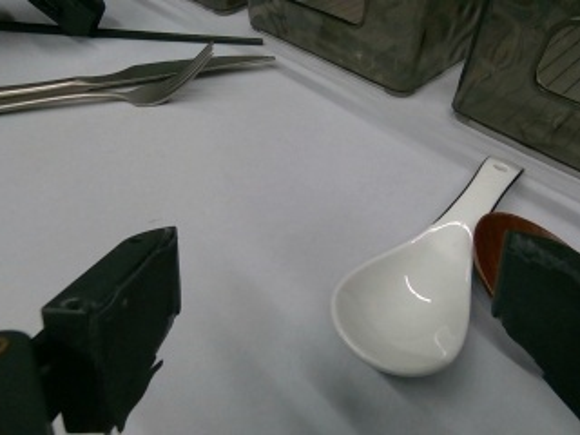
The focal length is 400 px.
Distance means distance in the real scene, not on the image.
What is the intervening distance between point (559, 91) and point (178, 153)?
0.18 meters

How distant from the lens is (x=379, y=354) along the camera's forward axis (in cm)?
11.4

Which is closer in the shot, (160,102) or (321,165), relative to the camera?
(321,165)

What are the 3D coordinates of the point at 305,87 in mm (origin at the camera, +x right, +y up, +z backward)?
(10, 80, -243)

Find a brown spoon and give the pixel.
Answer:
(501,245)

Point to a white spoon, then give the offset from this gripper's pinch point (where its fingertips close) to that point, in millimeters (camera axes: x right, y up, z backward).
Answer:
(415,292), offset (34, -20, -26)

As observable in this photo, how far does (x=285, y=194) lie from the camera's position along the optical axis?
184 mm

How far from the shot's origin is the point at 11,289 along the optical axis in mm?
159

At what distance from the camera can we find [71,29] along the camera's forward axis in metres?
0.30

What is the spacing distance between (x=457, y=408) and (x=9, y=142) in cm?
25.5

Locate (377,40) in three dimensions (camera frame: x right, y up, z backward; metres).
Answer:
(0.050, 0.100, -0.221)

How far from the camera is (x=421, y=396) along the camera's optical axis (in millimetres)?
123

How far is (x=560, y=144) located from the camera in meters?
0.18

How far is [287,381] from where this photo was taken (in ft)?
0.42

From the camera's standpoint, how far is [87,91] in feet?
0.82

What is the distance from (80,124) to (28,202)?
0.205ft

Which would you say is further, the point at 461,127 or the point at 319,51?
the point at 319,51

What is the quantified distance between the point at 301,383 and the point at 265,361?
0.047 ft

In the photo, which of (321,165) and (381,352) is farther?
(321,165)
